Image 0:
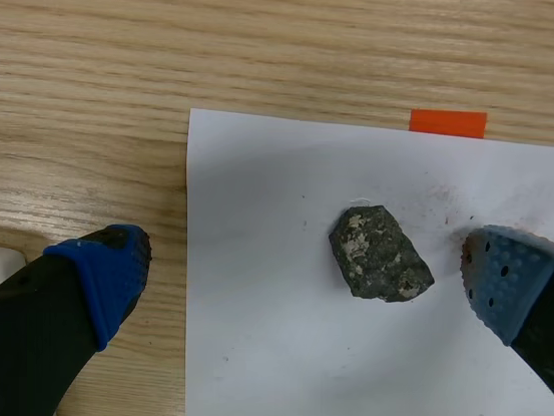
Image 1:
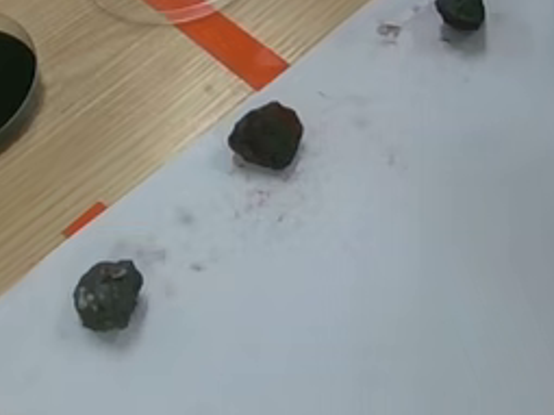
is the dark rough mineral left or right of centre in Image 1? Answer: left
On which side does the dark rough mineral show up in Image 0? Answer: right
